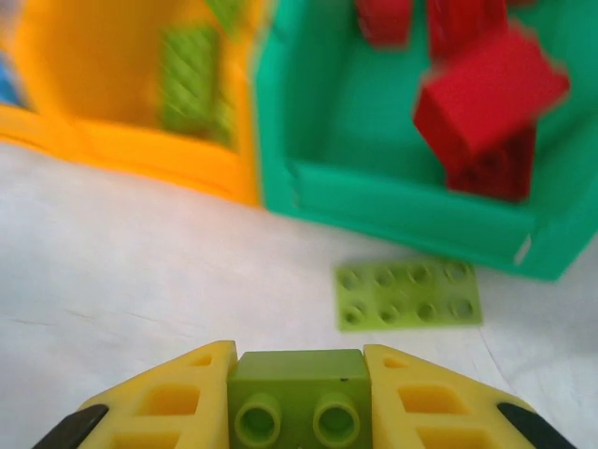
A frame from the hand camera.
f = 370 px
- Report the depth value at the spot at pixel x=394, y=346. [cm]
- 17 cm
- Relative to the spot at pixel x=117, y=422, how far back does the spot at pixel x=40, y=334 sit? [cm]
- 17 cm
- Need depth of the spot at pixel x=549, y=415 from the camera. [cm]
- 15 cm
